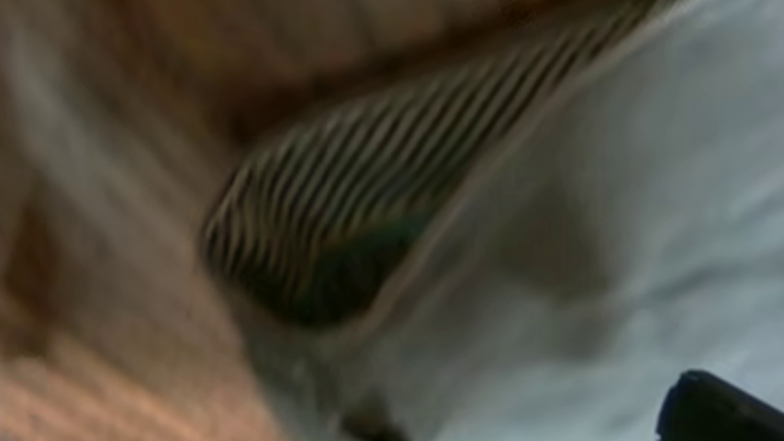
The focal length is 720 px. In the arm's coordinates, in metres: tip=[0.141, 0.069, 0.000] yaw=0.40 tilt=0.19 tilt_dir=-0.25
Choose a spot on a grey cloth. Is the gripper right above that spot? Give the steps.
Grey cloth: at (745, 218)
Going straight down, the gripper lands at: (309, 320)
Error right in the image ≈ 0.066 m
Error up in the image ≈ 0.013 m
Image right, in the arm's axes = (cos(yaw), sin(yaw)) = (cos(0.40), sin(0.40)) = (0.921, 0.389)
Image up, in the arm's axes = (-sin(yaw), cos(yaw)) = (-0.389, 0.921)
Move = error right × image right + error up × image up = 0.066 × (0.921, 0.389) + 0.013 × (-0.389, 0.921) = (0.056, 0.038) m
Target = tip + move = (0.141, 0.069) + (0.056, 0.038) = (0.197, 0.107) m
Distance to move = √(0.056² + 0.038²) = 0.068 m
Lined up (within 0.02 m)? 0.068 ≥ 0.02, so no
